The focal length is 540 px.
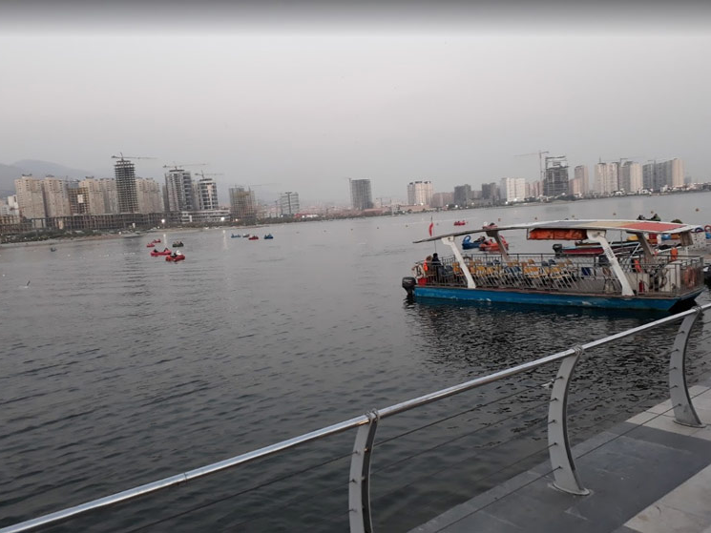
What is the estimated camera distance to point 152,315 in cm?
3409

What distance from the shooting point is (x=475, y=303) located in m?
28.4

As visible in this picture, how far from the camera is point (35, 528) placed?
7.31 feet

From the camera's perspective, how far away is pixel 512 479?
460 cm

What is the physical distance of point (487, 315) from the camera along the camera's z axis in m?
26.0

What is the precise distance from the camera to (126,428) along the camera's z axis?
48.8 ft

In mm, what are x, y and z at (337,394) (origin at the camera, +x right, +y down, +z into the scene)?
(-546, 3867, 16365)

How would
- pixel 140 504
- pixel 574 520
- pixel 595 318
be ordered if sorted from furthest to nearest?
pixel 595 318
pixel 140 504
pixel 574 520

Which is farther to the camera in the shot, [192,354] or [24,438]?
[192,354]

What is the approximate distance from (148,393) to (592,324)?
1720cm

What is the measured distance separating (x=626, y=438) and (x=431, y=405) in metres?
9.95

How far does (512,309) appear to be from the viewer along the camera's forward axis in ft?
86.2

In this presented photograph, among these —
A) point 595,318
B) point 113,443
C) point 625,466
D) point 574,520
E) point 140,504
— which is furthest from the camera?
point 595,318

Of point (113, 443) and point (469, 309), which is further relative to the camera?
point (469, 309)

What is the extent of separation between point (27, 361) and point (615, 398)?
76.3 feet

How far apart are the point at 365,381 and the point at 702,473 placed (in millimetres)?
13360

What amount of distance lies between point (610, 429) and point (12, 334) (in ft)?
109

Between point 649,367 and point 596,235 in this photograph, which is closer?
point 649,367

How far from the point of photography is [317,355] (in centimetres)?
2147

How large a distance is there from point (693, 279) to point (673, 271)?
0.89 m

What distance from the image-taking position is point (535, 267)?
88.9 ft

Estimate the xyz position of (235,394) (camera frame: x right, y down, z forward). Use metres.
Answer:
(-3.79, 4.03, 17.10)

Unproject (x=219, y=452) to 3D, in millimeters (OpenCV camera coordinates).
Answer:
(-3196, 4364, 12718)
